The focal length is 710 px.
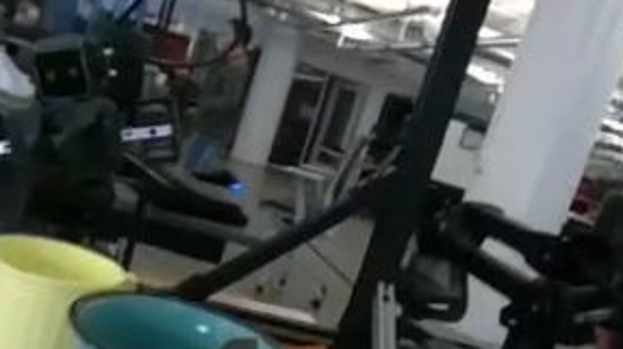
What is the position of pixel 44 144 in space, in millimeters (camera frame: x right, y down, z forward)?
(-208, -23, 542)

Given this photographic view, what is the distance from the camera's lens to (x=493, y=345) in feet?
3.391

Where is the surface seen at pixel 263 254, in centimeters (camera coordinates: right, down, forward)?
(-5.7, 9.4, 81.3)

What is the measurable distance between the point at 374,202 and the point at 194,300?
242 mm

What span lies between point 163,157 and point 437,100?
0.346 meters

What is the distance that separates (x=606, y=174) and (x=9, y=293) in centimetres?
559.4

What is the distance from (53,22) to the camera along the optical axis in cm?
97.2

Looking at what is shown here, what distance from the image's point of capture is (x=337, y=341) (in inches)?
33.47

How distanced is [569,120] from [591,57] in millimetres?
378

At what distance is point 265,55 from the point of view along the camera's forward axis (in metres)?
5.035

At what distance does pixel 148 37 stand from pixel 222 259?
1.590 feet

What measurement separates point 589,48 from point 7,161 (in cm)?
420.2

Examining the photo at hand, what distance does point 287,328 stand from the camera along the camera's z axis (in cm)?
85.1

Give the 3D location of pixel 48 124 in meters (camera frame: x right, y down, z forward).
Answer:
(-0.220, -0.041, 0.583)

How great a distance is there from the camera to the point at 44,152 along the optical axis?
538mm

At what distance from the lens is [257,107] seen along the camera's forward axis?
16.593 feet

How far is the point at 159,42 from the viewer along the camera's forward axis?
74.5 cm

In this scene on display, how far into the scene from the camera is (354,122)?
16.779 ft
